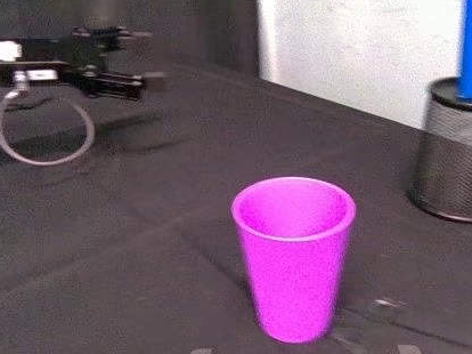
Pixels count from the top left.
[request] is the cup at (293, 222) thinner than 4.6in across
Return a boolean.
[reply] true
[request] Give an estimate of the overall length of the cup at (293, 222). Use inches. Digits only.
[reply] 3.8
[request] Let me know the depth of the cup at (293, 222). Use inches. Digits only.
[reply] 10.8
